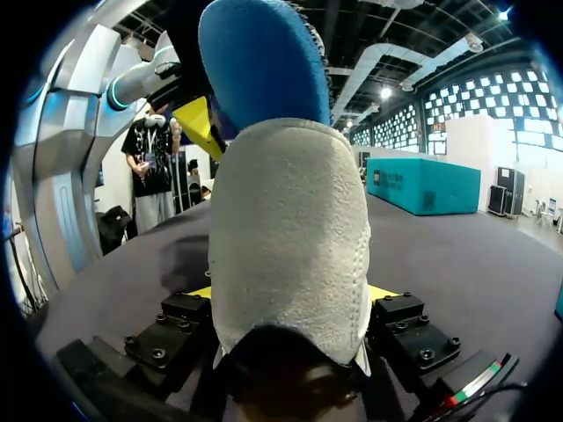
| distance from camera to the surface at <156, 193> (cm) | 111 |
| camera range to the surface at <165, 207> (cm) | 124 |
| line length the surface at <414, 87> to the surface at <156, 193> (cm) | 790 |
